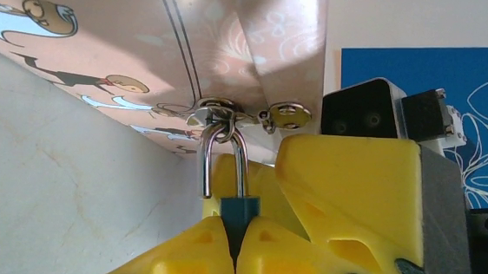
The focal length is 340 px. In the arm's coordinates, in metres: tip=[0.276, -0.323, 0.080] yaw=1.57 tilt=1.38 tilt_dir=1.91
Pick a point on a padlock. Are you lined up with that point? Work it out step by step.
Padlock: pixel (238, 208)
Going straight down, the gripper lands at: (236, 239)
Gap right in the image ≈ -0.002 m
Gap up in the image ≈ 0.010 m
Image right, in the arm's axes = (cos(yaw), sin(yaw)) = (cos(1.57), sin(1.57)) = (0.001, 1.000)
Image up, in the arm's axes = (-sin(yaw), cos(yaw)) = (-1.000, 0.001)
Move = gap right · image right + gap up · image up = -0.002 · (0.001, 1.000) + 0.010 · (-1.000, 0.001) = (-0.010, -0.002) m
Target = tip + move = (0.276, -0.323) + (-0.010, -0.002) = (0.266, -0.325) m
Distance to move = √((-0.010)² + (-0.002)²) = 0.010 m
Lined up (within 0.02 m)? 0.010 < 0.02, so yes
